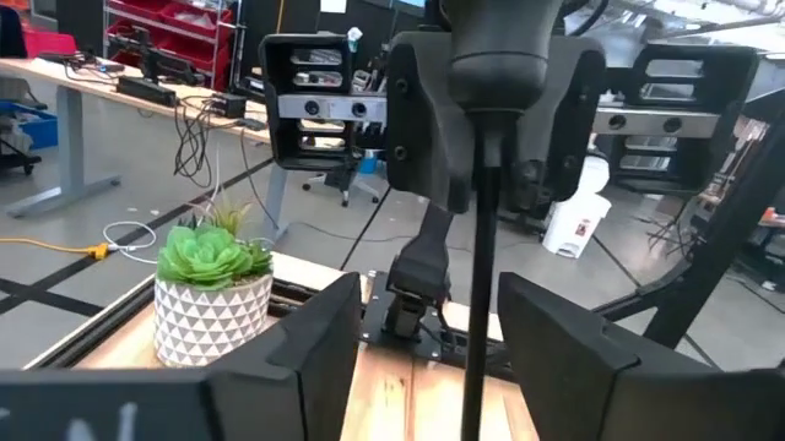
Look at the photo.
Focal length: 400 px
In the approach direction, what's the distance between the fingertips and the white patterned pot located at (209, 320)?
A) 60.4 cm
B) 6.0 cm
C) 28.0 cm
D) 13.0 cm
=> C)
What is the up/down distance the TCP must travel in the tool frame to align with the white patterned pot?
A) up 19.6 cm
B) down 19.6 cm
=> B)
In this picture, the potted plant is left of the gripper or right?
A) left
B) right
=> A)
